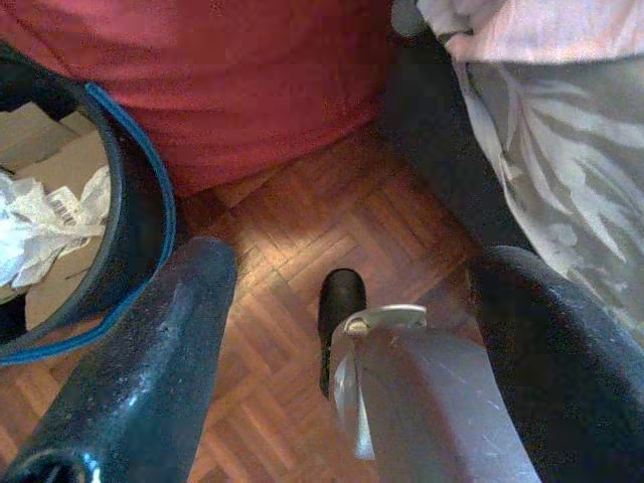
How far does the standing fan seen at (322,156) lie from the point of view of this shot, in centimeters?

No standing fan in this image.

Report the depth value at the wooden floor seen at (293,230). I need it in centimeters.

63.5

